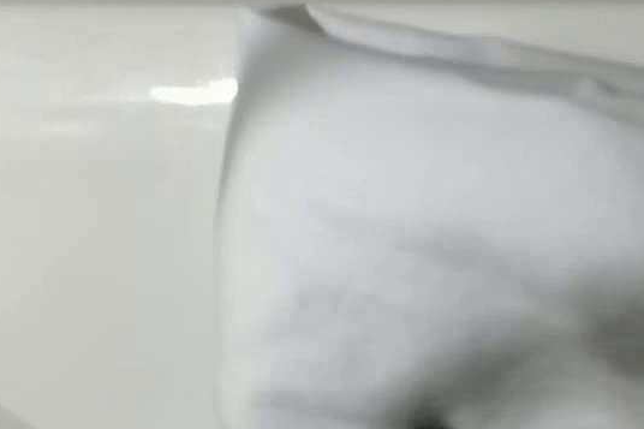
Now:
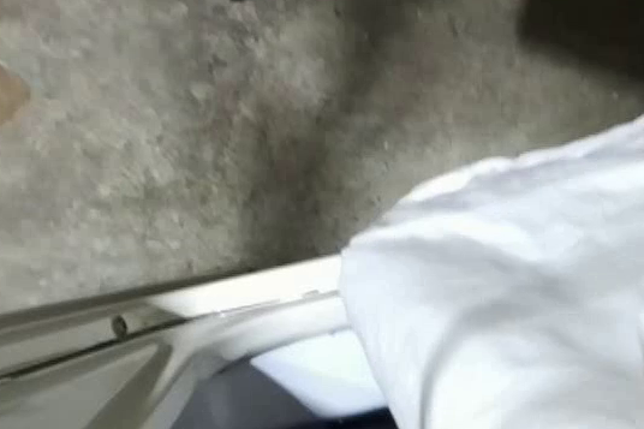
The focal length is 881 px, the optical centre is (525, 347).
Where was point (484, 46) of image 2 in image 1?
out of view
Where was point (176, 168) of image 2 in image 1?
out of view
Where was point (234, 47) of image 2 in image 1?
out of view
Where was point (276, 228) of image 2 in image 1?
out of view
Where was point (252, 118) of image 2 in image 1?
out of view
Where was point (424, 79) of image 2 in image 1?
out of view
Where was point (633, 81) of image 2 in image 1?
out of view
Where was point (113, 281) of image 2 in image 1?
out of view
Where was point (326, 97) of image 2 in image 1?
out of view
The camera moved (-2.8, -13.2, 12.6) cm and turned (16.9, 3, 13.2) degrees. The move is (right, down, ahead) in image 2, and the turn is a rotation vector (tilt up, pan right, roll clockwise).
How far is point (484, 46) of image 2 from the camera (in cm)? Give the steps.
Match in image 1: out of view, so can't triangulate
Depth by eye: about 87.3 cm
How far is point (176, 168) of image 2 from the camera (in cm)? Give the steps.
Match in image 1: out of view, so can't triangulate
Depth by eye: about 87.9 cm
